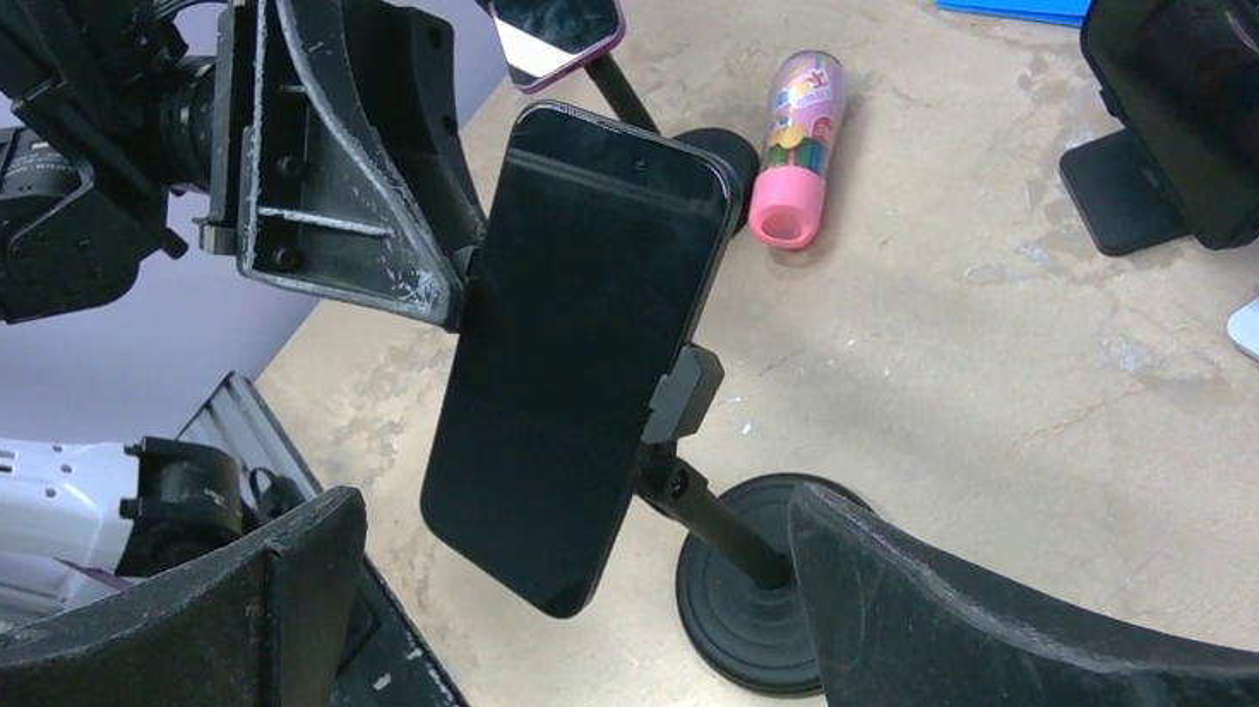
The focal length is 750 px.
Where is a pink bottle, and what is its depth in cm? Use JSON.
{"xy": [790, 189], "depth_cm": 43.6}
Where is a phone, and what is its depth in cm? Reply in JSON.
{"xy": [617, 204], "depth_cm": 19.5}
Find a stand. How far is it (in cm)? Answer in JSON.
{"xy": [739, 600], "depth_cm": 37.3}
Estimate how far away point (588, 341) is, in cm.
20.7
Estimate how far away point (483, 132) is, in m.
0.723
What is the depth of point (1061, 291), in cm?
36.7
